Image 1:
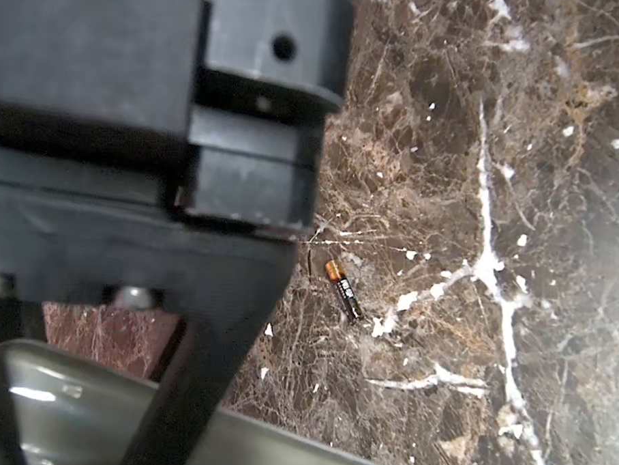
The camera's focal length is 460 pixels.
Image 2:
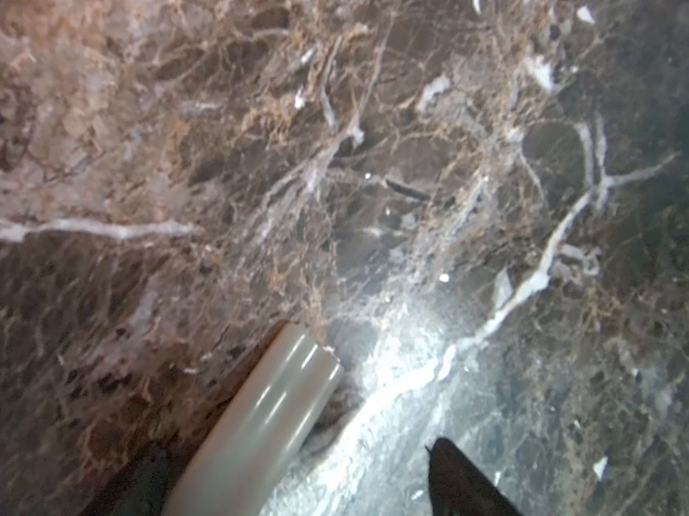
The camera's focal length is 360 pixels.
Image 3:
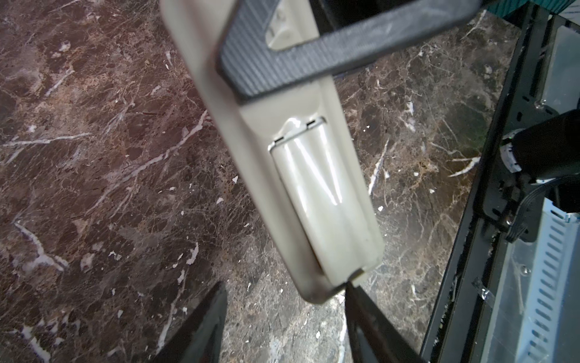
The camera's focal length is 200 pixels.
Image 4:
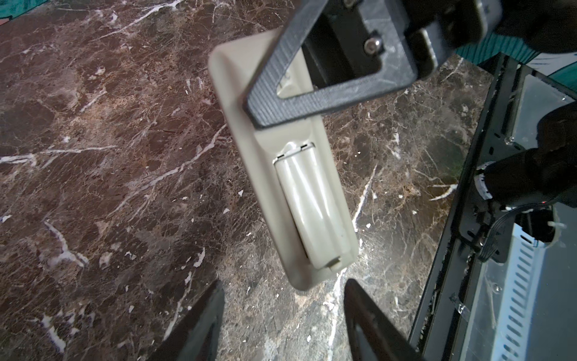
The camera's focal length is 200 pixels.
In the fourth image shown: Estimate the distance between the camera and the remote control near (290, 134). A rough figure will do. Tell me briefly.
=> Around 10 cm.
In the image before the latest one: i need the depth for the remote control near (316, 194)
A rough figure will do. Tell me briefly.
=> 8 cm, roughly.
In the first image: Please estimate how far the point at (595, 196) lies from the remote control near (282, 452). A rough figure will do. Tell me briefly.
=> About 26 cm.
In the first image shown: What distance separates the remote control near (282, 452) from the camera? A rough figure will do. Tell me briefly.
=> About 10 cm.
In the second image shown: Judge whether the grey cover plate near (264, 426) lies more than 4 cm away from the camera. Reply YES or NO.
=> YES.
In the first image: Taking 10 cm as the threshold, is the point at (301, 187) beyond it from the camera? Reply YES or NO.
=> NO.
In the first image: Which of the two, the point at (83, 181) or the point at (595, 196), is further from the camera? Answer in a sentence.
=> The point at (595, 196) lies farther out.
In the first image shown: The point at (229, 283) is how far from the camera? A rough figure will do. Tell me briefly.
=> Maybe 7 cm.
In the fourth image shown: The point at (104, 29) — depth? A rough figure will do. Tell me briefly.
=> Estimated at 33 cm.
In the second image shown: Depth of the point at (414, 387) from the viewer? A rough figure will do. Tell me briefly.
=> Roughly 12 cm from the viewpoint.
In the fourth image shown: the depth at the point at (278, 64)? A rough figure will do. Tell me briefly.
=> Somewhere near 9 cm.
